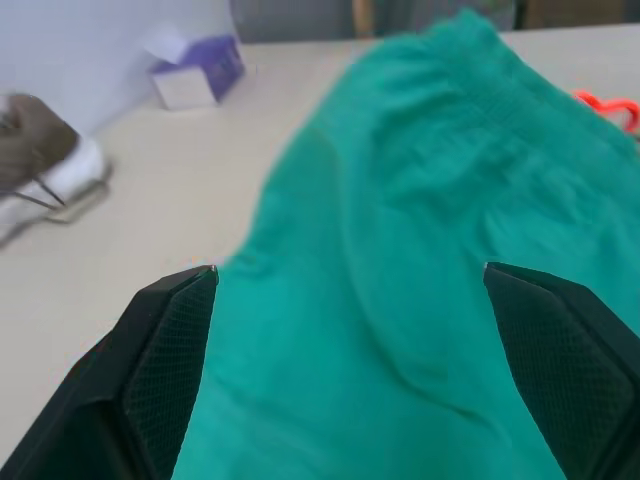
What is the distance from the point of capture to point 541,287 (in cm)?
7.8

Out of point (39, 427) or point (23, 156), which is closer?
point (39, 427)

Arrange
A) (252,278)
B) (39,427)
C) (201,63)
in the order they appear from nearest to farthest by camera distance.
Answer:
(39,427) < (252,278) < (201,63)

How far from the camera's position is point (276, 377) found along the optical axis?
0.215 metres

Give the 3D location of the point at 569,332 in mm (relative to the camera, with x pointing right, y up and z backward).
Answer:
(44, -16, -69)

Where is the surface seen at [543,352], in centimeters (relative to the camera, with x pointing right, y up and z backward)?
(4.4, -2.1, -7.7)

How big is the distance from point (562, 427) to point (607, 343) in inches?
0.79

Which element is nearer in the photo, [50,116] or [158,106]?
[50,116]

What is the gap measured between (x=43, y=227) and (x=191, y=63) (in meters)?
0.288

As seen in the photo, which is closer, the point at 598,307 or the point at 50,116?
the point at 598,307

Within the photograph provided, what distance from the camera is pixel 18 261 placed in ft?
1.183

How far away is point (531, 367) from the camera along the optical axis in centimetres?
8.2

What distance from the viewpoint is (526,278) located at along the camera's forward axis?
0.278ft

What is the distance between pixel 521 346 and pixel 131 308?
8.1 cm

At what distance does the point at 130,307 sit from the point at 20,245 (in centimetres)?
39.6

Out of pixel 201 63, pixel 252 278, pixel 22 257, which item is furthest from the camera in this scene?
pixel 201 63

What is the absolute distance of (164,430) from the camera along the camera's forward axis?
69mm

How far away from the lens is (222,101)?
54.8 centimetres

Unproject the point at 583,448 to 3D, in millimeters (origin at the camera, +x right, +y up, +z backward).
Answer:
(45, -35, -66)

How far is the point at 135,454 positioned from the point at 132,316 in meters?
0.023

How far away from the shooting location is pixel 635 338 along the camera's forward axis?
63 millimetres

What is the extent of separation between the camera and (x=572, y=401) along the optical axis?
69mm

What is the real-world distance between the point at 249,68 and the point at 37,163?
1.136ft
